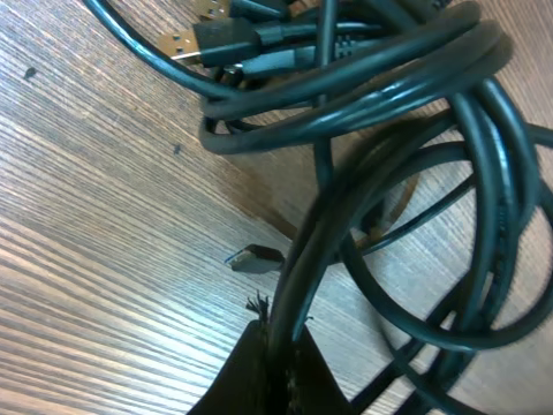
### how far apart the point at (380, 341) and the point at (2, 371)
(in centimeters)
22.7 cm

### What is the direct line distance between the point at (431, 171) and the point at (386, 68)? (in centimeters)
13.6 cm

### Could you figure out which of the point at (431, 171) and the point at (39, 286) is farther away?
The point at (431, 171)

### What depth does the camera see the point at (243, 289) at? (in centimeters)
20.6 cm

